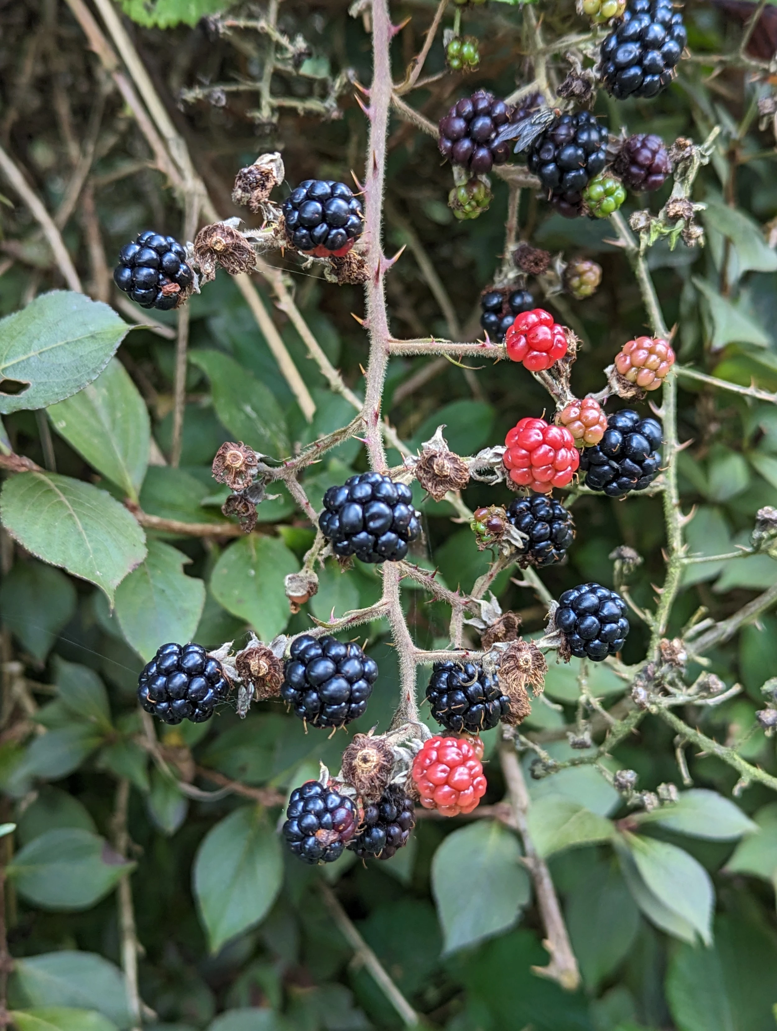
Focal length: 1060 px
Estimate depth: the unripe red blackberry at column 475, row 132. Tell me briefly. Roughly 20.4 cm from the viewpoint.
Estimate depth: the green leaf at column 236, row 874. Tell me briefly. Roughly 24.7 cm from the viewpoint.
Estimate depth: the shriveled brown berry at column 368, row 765. Tell me briefly. Roughly 16.7 cm from the viewpoint.
Estimate depth: the blackberry at column 569, row 159. Tell me briefly. Roughly 19.8 cm from the viewpoint.
Estimate depth: the brown dried flower head at column 222, row 251. Tell me briefly. Roughly 18.3 cm from the viewpoint.
1 cm wide hole, the green leaf at column 236, row 874 pass or not
Write 1 for yes and 0 for no. 0
